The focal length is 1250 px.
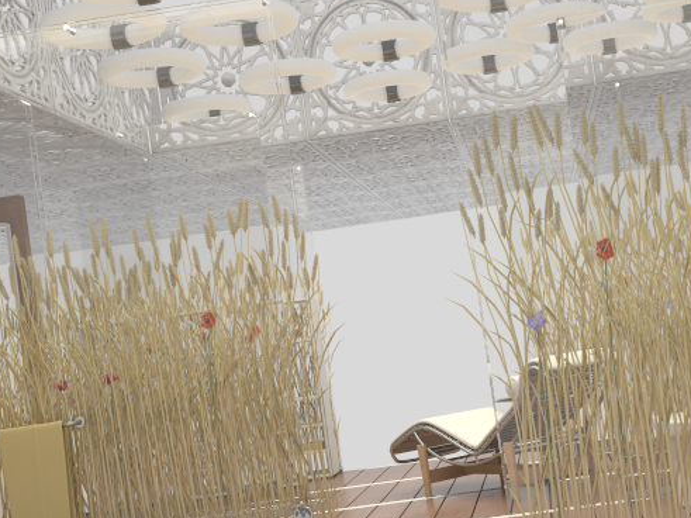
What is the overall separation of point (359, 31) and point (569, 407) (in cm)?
468

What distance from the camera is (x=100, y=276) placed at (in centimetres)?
566

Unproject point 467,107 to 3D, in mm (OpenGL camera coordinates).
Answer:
(411, 508, -4187)

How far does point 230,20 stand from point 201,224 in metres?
0.91

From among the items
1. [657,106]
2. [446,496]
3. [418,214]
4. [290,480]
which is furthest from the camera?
[418,214]

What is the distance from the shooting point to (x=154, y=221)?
5631 mm

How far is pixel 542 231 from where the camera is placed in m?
4.13

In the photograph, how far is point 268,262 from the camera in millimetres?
5545

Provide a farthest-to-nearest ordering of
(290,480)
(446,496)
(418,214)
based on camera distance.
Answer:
1. (418,214)
2. (446,496)
3. (290,480)

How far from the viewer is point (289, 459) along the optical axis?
18.0 feet

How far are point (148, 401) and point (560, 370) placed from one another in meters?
2.19

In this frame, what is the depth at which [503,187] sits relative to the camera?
13.6 ft

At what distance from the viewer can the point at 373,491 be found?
870 cm

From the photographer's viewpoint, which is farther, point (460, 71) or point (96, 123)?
point (96, 123)

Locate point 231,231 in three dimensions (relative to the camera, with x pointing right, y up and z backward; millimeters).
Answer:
(-495, 119, -5575)

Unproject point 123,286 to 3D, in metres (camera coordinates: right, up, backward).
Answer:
(-0.97, -0.12, -5.64)

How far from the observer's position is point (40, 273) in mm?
5699

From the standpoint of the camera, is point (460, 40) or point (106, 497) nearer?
point (460, 40)

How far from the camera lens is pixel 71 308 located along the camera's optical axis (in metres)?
5.67

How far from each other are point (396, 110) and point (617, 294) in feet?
22.0

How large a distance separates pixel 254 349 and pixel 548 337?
1.79m

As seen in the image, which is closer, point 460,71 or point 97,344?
point 460,71

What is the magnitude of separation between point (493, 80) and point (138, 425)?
2392mm
